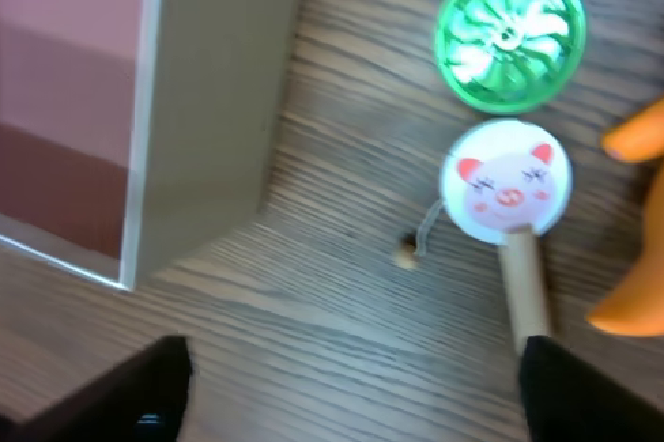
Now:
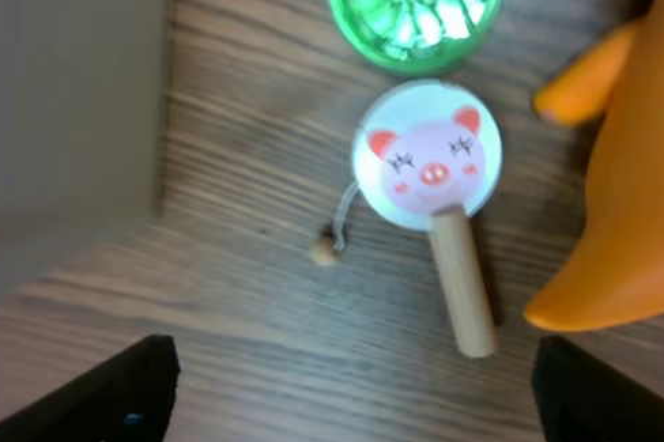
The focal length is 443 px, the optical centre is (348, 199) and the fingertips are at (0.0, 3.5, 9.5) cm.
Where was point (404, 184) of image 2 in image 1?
[484, 204]
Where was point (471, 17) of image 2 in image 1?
[553, 71]
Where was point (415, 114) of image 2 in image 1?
[498, 146]
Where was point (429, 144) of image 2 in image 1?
[507, 172]
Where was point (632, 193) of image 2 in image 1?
out of view
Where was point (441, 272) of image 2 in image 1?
[508, 282]
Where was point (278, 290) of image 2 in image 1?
[359, 287]
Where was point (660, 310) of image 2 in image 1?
out of view
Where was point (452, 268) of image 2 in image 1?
[519, 279]
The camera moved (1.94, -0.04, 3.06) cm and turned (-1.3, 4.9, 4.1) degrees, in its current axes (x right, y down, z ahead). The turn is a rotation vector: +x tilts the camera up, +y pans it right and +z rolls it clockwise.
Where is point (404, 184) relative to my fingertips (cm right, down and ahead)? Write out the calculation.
Match in image 1: (484, 204)
Lens distortion: small
Corrected for the turn = (484, 204) rotated by (1.3, -4.9, -4.1) degrees = (443, 186)
Parallax in x = 443 - 404 = 39 px
Pixels from centre = 443 - 348 = 95 px
Depth = (focal length * move right - pixels from centre * move ahead) / parallax = (443 * 1.94 - 95 * 3.06) / 39 = (859.42 - 290.7) / 39 = 568.72 / 39 = 14.6 cm
Right of the camera = (x - centre x) * depth / focal length = (404 - 348) * 14.6 / 443 = 1.8 cm
Down from the camera = (y - centre y) * depth / focal length = (184 - 199) * 14.6 / 443 = -0.5 cm
From the fingertips = (right, down, depth) - fingertips = (1.8, -0.5, 14.6) - (0.0, 3.5, 9.5) = (1.8, -4.0, 5.1) cm
Is that point where the fingertips would close? no
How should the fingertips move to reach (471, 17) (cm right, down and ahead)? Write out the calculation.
Match in image 1: (553, 71)
Lens distortion: small
Corrected for the turn = (553, 71) rotated by (1.3, -4.9, -4.1) degrees = (500, 52)
Parallax in y = 52 - 17 = 35 px
Pixels from centre = 52 - 199 = -147 px
Depth = (focal length * move down - pixels from centre * move ahead) / parallax = (443 * (-0.04) - (-147) * 3.06) / 35 = (-17.72 - (-449.82)) / 35 = 432.1 / 35 = 12.3 cm
Right of the camera = (x - centre x) * depth / focal length = (471 - 348) * 12.3 / 443 = 3.4 cm
Down from the camera = (y - centre y) * depth / focal length = (17 - 199) * 12.3 / 443 = -5.1 cm
From the fingertips = (right, down, depth) - fingertips = (3.4, -5.1, 12.3) - (0.0, 3.5, 9.5) = (3.4, -8.6, 2.8) cm
Is that point where the fingertips would close? no
